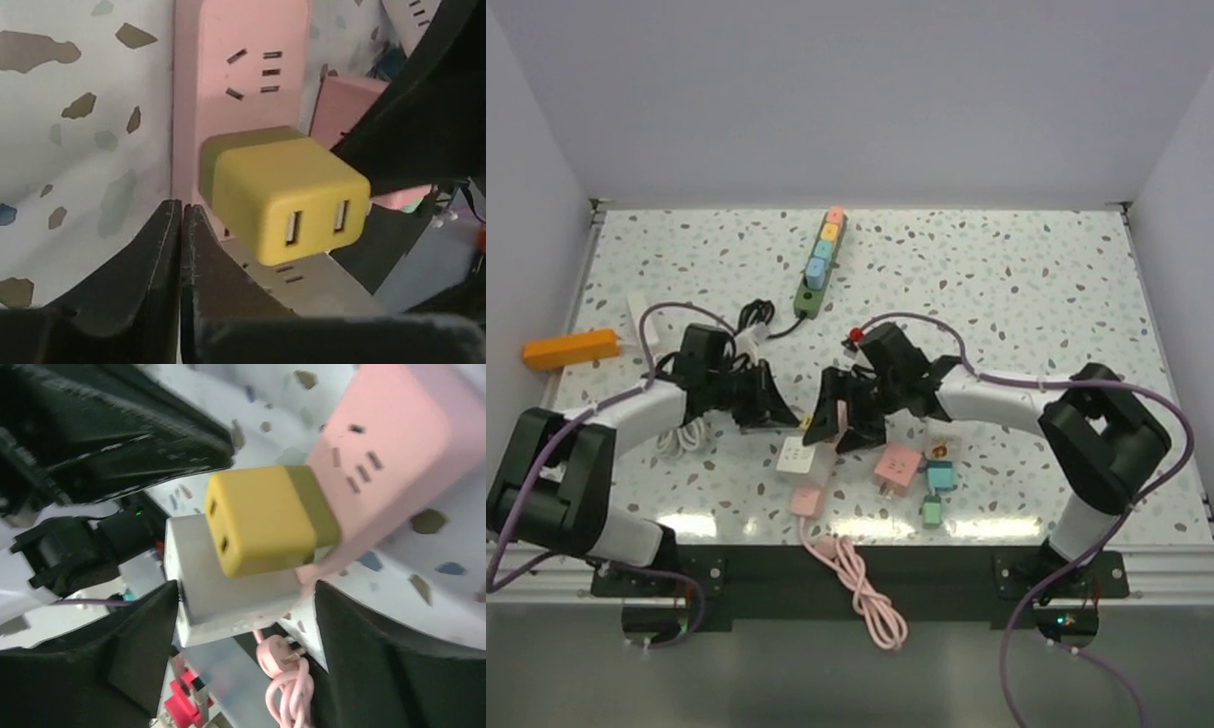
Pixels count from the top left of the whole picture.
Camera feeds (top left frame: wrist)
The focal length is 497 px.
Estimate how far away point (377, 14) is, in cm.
31.0
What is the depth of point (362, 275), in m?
0.421
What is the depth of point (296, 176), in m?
0.153
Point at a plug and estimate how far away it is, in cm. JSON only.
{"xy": [291, 200], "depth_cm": 14.4}
